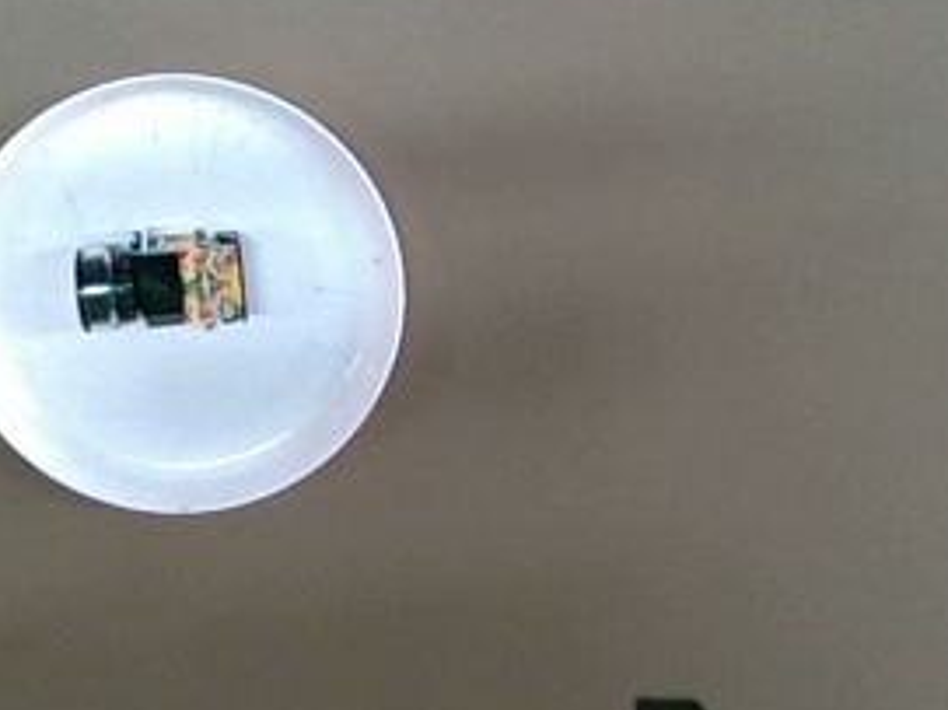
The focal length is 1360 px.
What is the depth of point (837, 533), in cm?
61.5
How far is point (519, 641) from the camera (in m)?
0.616
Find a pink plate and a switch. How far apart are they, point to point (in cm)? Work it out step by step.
Pink plate: pixel (232, 431), depth ≈ 58.4 cm
Switch: pixel (166, 288), depth ≈ 53.8 cm
Difference across the image ≈ 6.7 cm
Depth difference = 58.4 − 53.8 = 4.6 cm
Distance = √(difference across the image² + depth difference²) = √(6.7² + 4.6²) = 8.1 cm
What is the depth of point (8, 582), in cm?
59.6
